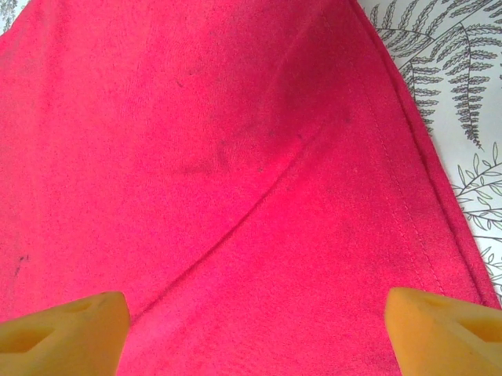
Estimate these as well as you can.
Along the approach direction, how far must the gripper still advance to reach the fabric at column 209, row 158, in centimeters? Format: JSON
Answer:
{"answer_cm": 12.3}
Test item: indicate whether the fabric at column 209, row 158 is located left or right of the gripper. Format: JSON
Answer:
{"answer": "left"}
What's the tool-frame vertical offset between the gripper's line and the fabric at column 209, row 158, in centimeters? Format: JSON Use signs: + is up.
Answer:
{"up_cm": 0.3}
